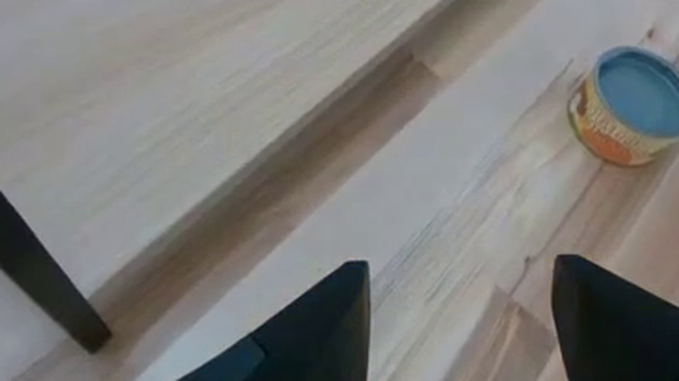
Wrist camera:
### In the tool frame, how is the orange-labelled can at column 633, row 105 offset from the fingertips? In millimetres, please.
right by 120 millimeters, down by 22 millimeters, forward by 242 millimeters

